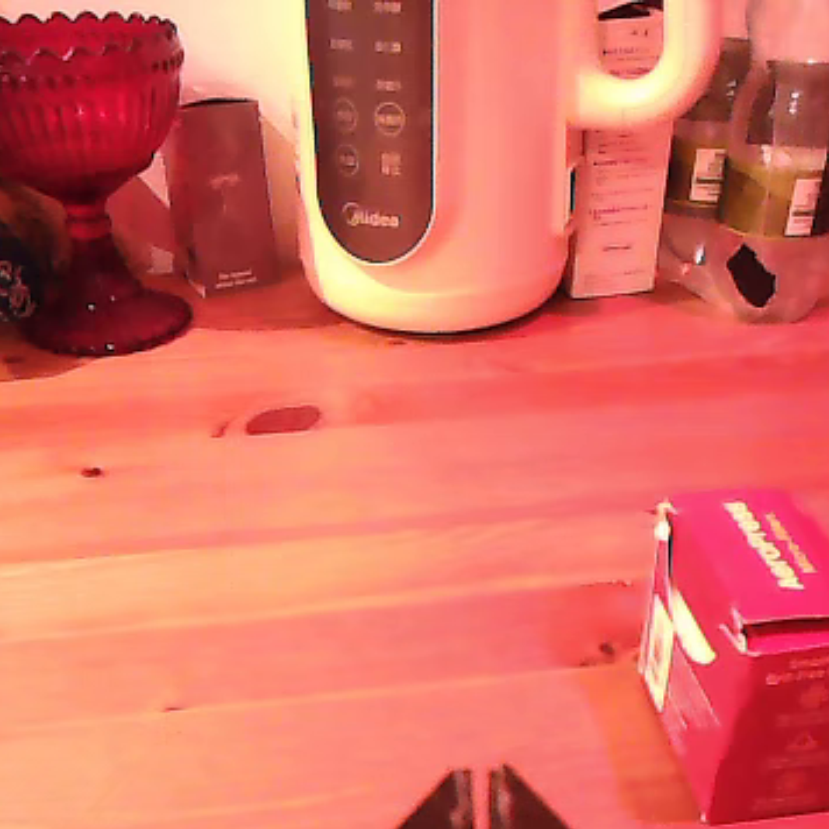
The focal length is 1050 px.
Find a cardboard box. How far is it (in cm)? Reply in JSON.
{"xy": [215, 150], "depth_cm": 64.1}
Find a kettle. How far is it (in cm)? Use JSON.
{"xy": [443, 110], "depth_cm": 54.0}
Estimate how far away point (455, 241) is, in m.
0.583
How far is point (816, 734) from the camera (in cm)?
29.0
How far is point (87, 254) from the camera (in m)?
0.613
